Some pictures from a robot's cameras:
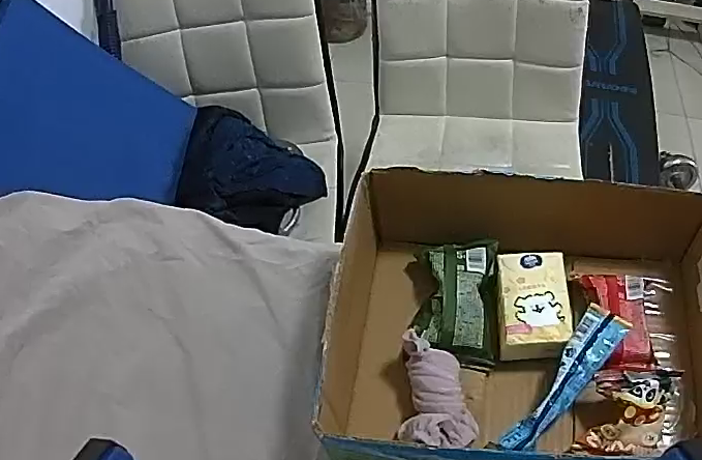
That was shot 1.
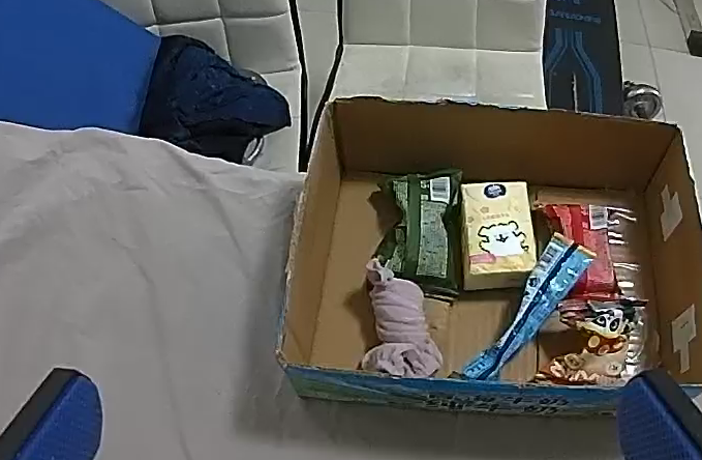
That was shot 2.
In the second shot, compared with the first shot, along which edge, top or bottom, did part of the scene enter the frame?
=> bottom
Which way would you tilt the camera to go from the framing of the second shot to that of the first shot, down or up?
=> up
